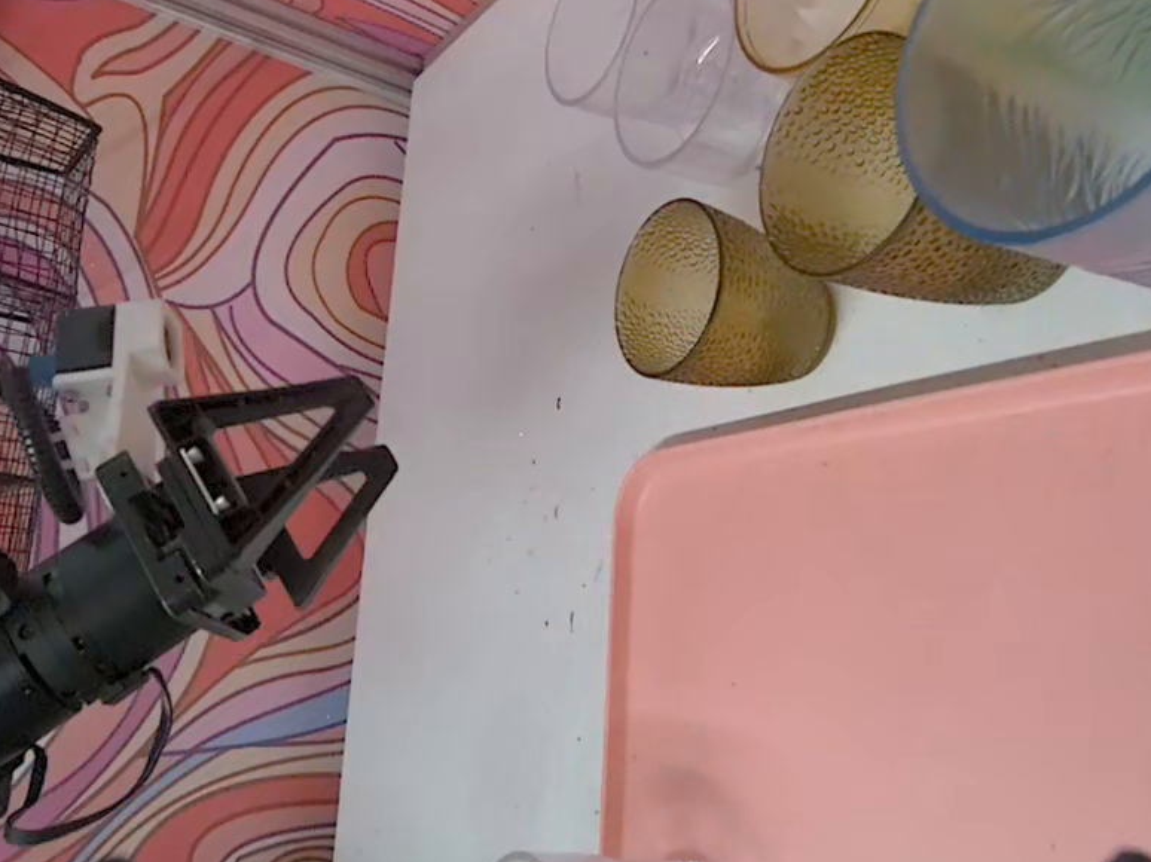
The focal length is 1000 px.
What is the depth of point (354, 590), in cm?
90.0
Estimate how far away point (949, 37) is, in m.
0.254
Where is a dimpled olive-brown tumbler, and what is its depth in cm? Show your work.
Location: (724, 317)
Edges: (621, 268), (826, 350)
Apparent size = sqrt((826 - 621)**2 + (350 - 268)**2) = 221 px
Physical size ~ 9.7 cm
Depth = focal length * physical size / apparent size = 1000 * 9.7 / 221 = 43.9 cm
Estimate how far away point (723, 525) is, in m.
0.487
